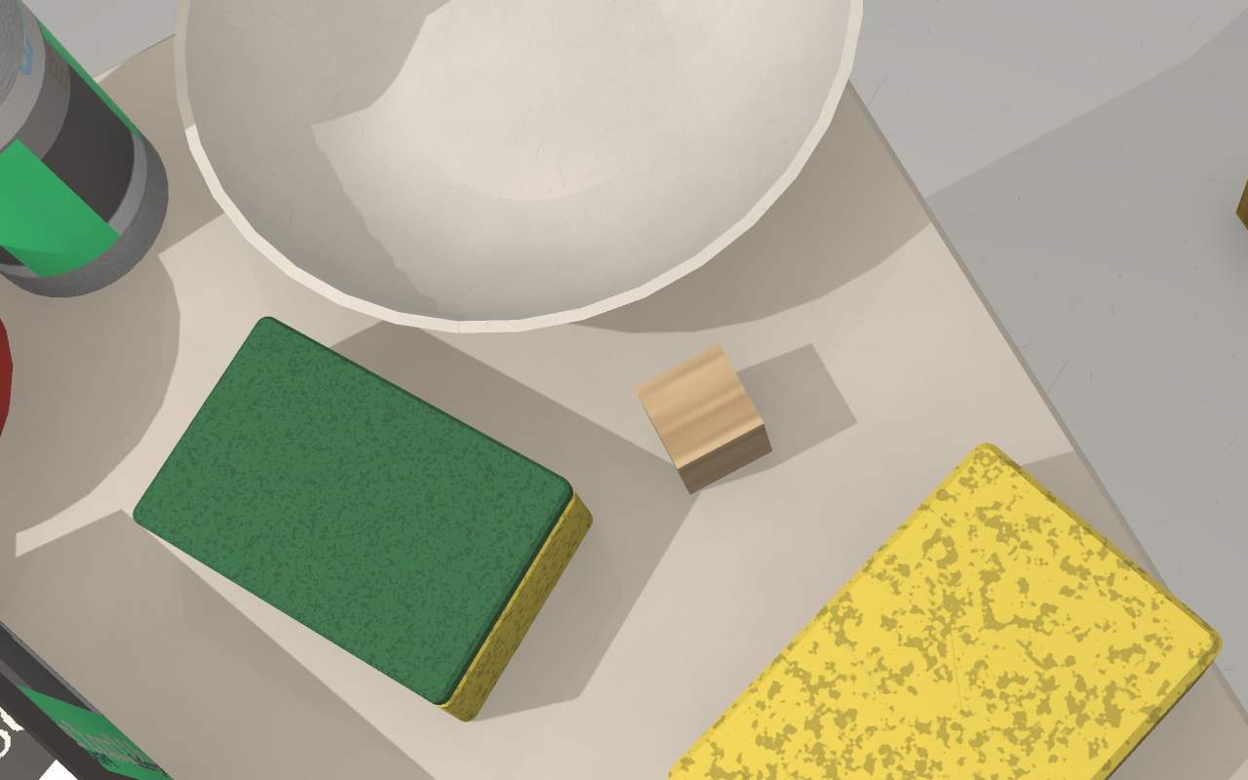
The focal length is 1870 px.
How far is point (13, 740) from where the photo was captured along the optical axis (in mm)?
391

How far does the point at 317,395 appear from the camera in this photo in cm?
44.9

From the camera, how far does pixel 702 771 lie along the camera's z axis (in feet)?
1.337

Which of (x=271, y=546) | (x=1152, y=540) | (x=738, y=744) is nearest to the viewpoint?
(x=738, y=744)

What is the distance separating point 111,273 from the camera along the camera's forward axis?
50.1cm

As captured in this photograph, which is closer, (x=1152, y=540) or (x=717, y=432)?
(x=717, y=432)

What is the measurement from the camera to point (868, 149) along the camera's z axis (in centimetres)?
48.1

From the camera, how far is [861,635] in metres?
0.411

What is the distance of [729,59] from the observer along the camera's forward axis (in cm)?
48.8

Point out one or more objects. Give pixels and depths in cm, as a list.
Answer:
- block (704, 418): 44.1 cm

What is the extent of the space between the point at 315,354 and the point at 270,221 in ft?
0.124

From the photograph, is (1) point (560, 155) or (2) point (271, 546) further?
(1) point (560, 155)

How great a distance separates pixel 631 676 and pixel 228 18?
0.200 metres

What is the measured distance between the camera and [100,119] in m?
0.470

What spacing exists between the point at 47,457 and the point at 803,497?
199 mm

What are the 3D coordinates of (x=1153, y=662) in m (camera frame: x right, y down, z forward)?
(0.113, 0.058, 0.399)

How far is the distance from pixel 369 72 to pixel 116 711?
0.180m

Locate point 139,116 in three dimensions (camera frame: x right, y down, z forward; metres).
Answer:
(-0.135, -0.076, 0.520)
